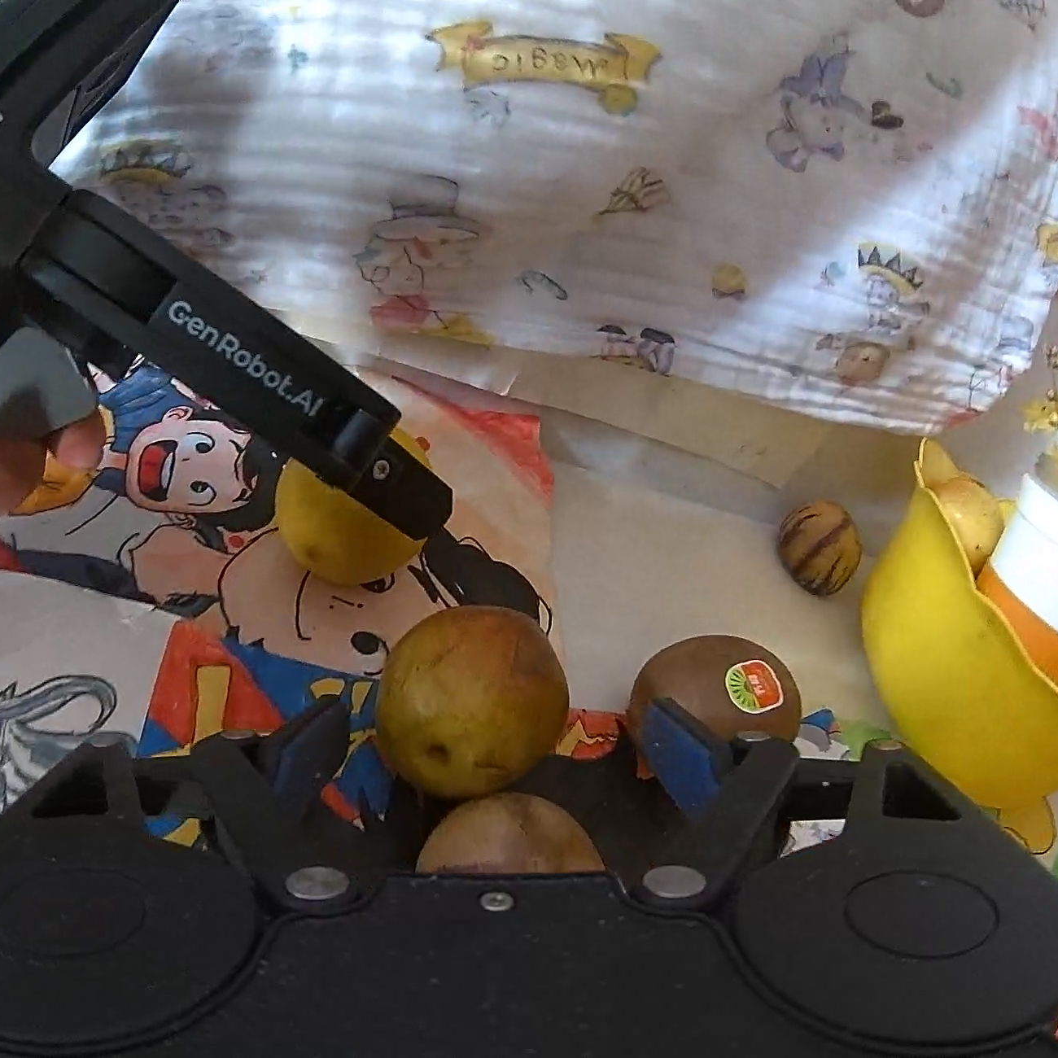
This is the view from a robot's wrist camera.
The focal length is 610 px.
Input: Of the striped melon @ (817, 548) and the yellow-green fruit @ (474, 684), which is a longer way from the camera? Return JSON.
Output: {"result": "striped melon"}
Input: Give your best guess for how wide the yellow-green fruit @ (474, 684) is. In centimeters, please. Roughly is fine. Return JSON.
Output: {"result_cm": 5}
Input: Next, the distance between the yellow-green fruit @ (474, 684) and the striped melon @ (817, 548). In centimeters, please. Roughly is fine. Return JSON.
Output: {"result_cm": 24}
